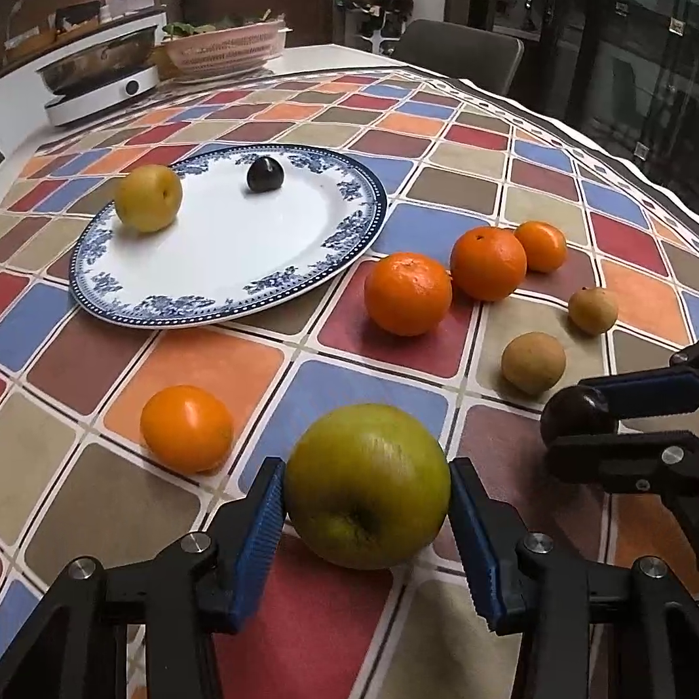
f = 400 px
<question>Which is the more compact object in reality, the small tan fruit at column 532, row 361 or the large green apple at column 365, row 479?</question>
<answer>The small tan fruit</answer>
<question>Please say whether the large green apple appears left or right of the small tan fruit at column 532, row 361 in the photo.</question>
<answer>Left</answer>
<question>The small tan fruit at column 532, row 361 remains still. In the picture, must the large green apple travel down or up to get to it?</question>
<answer>Up</answer>
